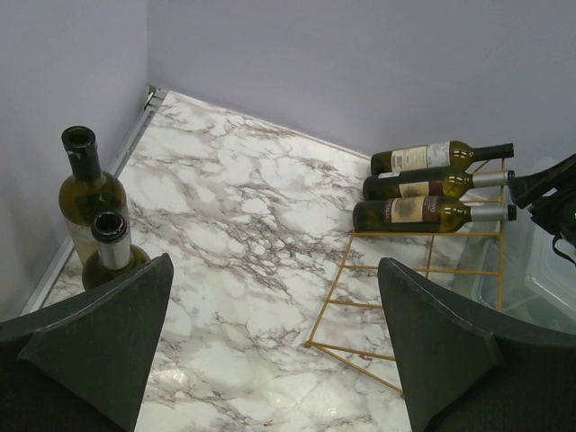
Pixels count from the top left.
the gold wine rack at [429, 253] camera distance (metres) = 0.800
farthest of point [552, 157] and the lowest wine bottle at [423, 213] = point [552, 157]
point [287, 302] depth value (metres) = 0.634
sensor-to-point [158, 291] distance (metres) = 0.133
Euclidean point [158, 291]–the lowest wine bottle at [423, 213] (metres) = 0.596
